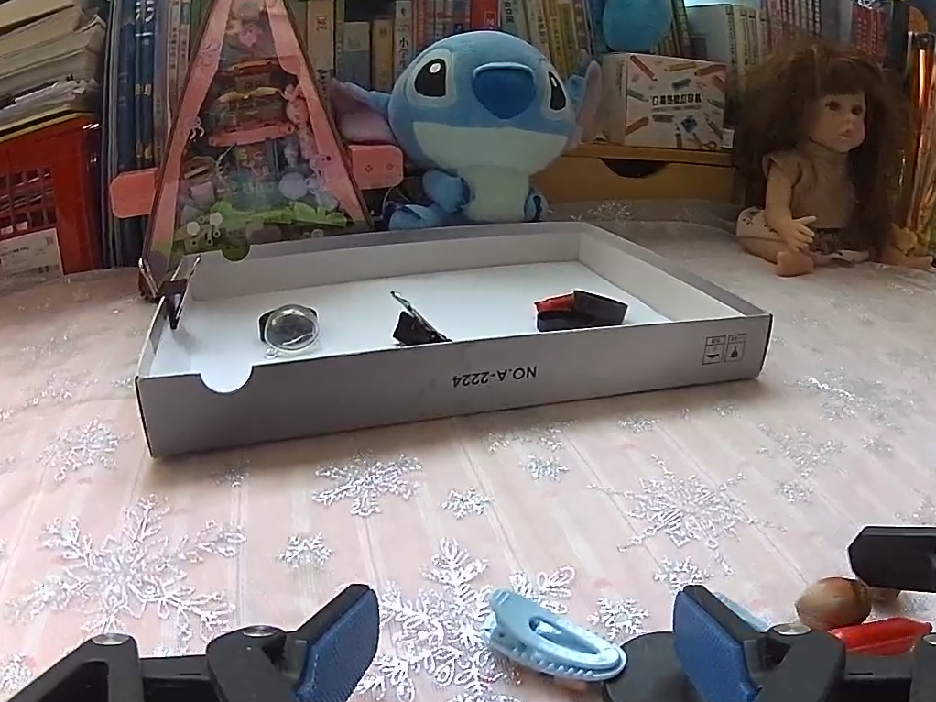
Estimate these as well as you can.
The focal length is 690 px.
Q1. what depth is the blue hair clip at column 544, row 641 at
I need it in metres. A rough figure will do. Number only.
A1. 0.17

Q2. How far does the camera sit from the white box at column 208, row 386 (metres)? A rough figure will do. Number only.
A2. 0.24

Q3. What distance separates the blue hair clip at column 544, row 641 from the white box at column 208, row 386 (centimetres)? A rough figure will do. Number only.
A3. 16

